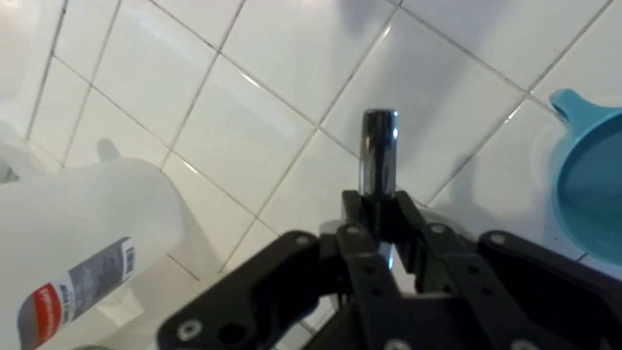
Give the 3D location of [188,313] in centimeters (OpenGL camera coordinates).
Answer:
(-3.0, -3.4, -8.8)

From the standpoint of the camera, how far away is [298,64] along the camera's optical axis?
297mm

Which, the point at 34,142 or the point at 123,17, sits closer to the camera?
the point at 123,17

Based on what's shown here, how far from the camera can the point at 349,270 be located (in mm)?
97

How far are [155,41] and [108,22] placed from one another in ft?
0.18

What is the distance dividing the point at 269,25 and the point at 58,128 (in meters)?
0.28

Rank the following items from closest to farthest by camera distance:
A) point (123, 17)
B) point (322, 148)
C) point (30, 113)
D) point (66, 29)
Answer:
1. point (322, 148)
2. point (123, 17)
3. point (66, 29)
4. point (30, 113)

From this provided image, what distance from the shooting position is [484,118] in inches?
10.46

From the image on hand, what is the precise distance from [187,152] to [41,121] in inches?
7.66

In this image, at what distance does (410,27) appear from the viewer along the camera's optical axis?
0.27m

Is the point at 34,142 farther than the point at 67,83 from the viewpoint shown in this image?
Yes

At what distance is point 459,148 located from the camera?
276mm

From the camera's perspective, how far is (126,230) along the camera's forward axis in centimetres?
30.2

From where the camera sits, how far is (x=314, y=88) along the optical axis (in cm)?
29.8

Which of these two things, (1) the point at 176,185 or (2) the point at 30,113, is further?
(2) the point at 30,113

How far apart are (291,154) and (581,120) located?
8.19 inches

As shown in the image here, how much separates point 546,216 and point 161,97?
1.146 ft

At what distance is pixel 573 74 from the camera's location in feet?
0.80

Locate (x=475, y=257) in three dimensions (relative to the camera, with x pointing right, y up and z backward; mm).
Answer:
(47, -24, -104)

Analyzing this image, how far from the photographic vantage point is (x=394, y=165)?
0.17 meters

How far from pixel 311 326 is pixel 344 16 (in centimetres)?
29.2

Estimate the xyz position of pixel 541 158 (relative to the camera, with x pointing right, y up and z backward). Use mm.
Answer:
(167, 13, -261)

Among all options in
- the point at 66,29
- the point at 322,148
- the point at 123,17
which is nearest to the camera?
the point at 322,148
